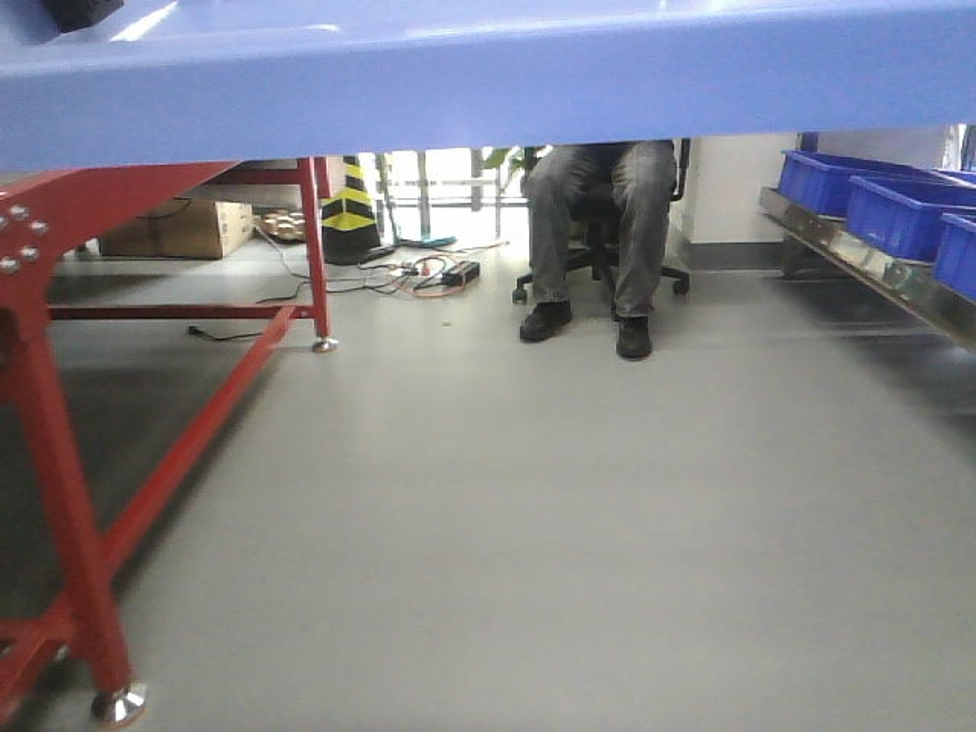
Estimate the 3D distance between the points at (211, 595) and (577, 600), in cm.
67.2
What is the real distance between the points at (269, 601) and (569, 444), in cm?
80.8
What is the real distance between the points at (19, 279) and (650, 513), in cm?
121.3
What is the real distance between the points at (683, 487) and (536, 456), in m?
0.35
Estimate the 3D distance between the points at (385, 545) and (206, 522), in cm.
41.0
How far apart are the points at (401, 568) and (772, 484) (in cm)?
84.3
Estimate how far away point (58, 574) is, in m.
1.47
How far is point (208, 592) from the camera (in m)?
1.40
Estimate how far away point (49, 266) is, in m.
0.94
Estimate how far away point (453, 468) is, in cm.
177.1
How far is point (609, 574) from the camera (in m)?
1.42
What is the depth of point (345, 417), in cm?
202.9
